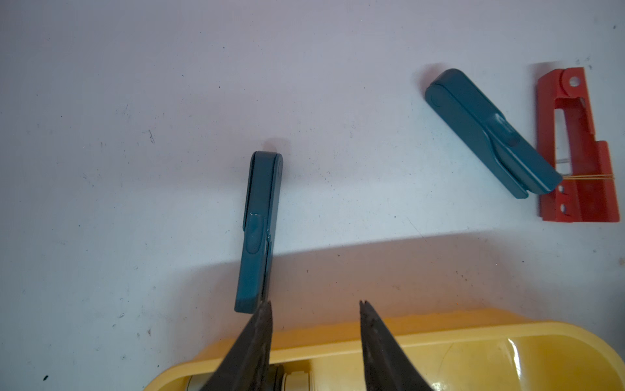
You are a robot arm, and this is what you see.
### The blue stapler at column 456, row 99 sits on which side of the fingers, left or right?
right

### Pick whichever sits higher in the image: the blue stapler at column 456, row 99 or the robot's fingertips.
the blue stapler at column 456, row 99

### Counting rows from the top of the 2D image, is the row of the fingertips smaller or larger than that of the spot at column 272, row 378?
smaller

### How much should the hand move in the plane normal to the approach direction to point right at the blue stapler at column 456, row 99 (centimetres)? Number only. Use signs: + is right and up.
13.8, 6.8

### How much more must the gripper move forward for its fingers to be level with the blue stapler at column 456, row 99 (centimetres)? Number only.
16.1

